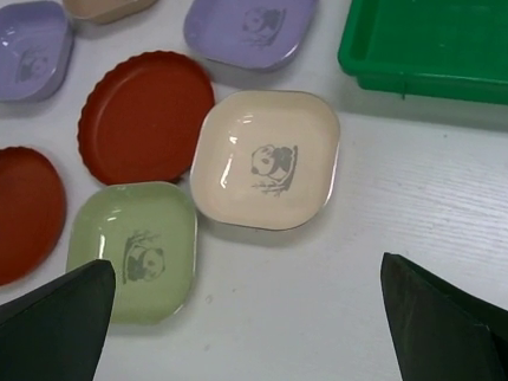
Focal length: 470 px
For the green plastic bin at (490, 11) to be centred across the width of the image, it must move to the left.
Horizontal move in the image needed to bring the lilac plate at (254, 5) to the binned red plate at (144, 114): left.
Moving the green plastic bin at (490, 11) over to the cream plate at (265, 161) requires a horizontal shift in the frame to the left.
